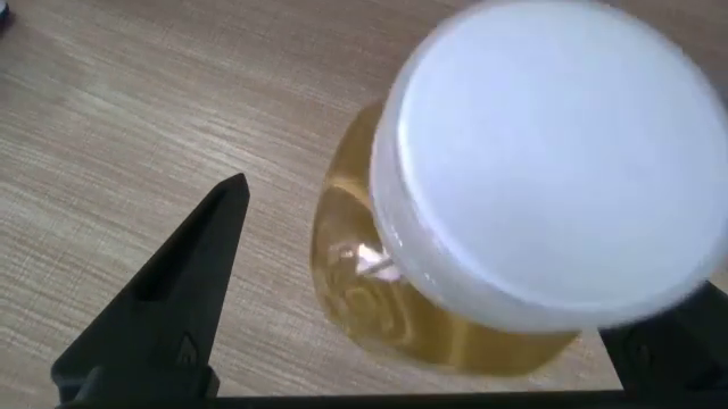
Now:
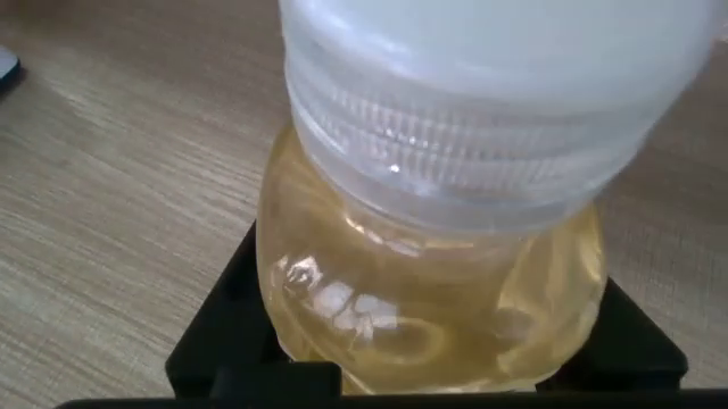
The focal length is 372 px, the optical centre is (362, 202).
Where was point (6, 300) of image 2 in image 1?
[24, 220]
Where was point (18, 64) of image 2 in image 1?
[7, 8]
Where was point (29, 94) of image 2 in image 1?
[19, 37]
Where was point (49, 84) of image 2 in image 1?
[37, 27]
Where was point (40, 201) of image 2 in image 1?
[43, 135]
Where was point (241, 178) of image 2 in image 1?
[226, 107]
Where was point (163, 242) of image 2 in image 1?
[158, 166]
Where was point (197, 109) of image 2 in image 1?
[180, 45]
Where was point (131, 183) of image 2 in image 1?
[125, 115]
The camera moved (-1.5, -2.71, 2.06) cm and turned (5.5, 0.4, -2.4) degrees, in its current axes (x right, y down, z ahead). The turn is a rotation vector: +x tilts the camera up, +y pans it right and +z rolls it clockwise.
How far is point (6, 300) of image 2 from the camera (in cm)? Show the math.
Same point in image 1: (24, 220)
Lens distortion: small
Corrected for the turn = (24, 220) rotated by (-5.5, -0.4, 2.4) degrees = (15, 242)
Shift in y = 242 − 300 = -58 px
Pixels from centre = 242 − 202 = 40 px
Depth = (focal length × move down − pixels from centre × move ahead) ÷ shift = (372 × (-2.71) − 40 × 2.06) ÷ (-58) = (-1008.12 − 82.4) ÷ (-58) = -1090.52 ÷ (-58) = 18.8 cm
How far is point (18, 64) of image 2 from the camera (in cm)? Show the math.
Same point in image 1: (7, 8)
Lens distortion: small
Corrected for the turn = (7, 8) rotated by (-5.5, -0.4, 2.4) degrees = (26, 36)
Shift in y = 36 − 64 = -28 px
Pixels from centre = 36 − 202 = -166 px
Depth = (focal length × move down − pixels from centre × move ahead) ÷ shift = (372 × (-2.71) − (-166) × 2.06) ÷ (-28) = (-1008.12 − (-341.96)) ÷ (-28) = -666.16 ÷ (-28) = 23.8 cm
